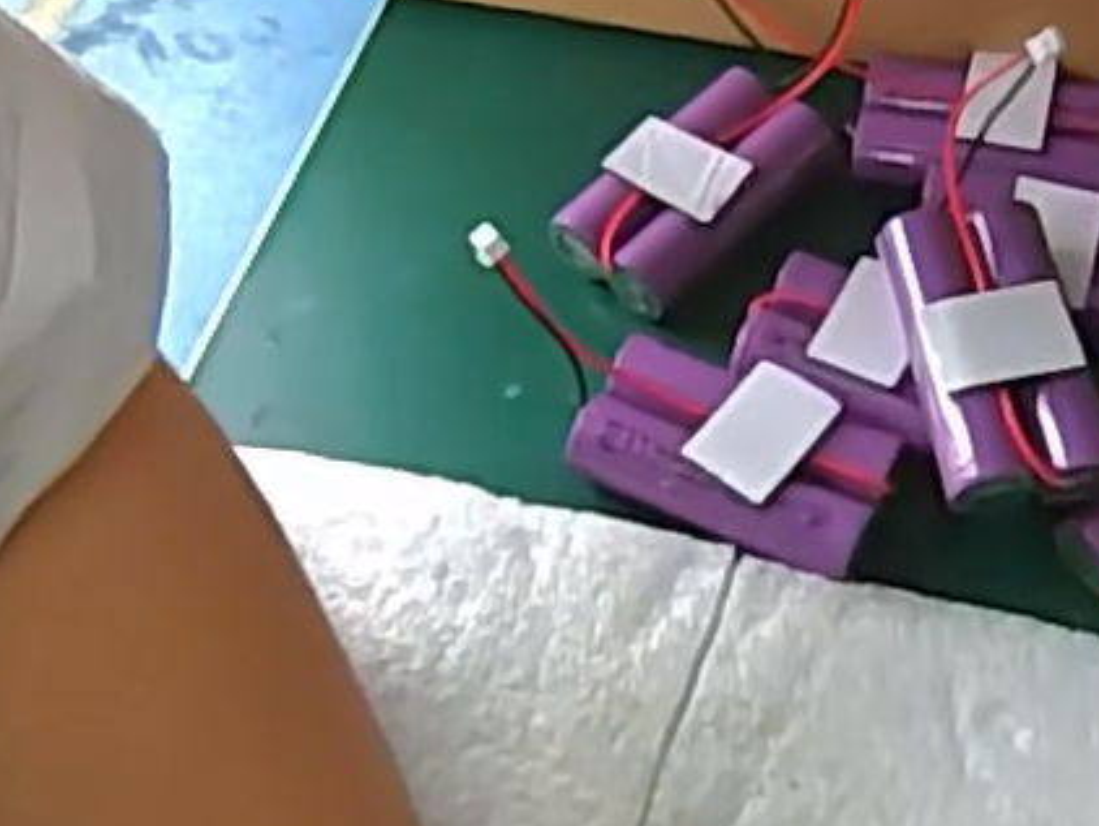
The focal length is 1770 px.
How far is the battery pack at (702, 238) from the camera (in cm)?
42.9
